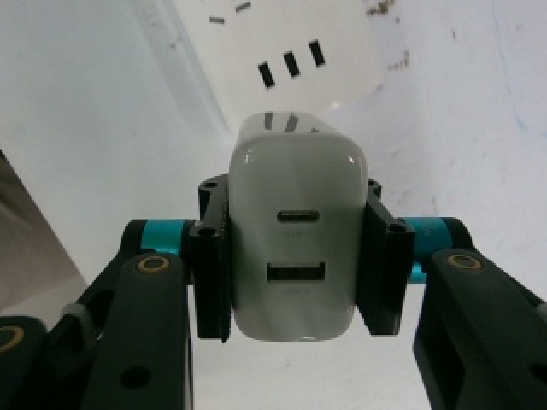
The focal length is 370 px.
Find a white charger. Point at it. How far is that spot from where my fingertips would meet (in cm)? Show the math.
Where the fingertips would meet: pixel (278, 233), depth ≈ 11.2 cm
White charger: pixel (296, 248), depth ≈ 9.3 cm
Forward = object depth - fingertip depth = 9.3 - 11.2 = -1.9 cm
Right of the fingertips ≈ 0.3 cm
Down from the fingertips ≈ 0.2 cm
Straight-line distance = sqrt(forward^2 + right^2 + down^2) = sqrt((-1.9)^2 + 0.3^2 + 0.2^2) = 1.9 cm
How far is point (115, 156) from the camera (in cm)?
22.7
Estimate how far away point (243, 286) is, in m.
0.097
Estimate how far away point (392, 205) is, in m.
0.246
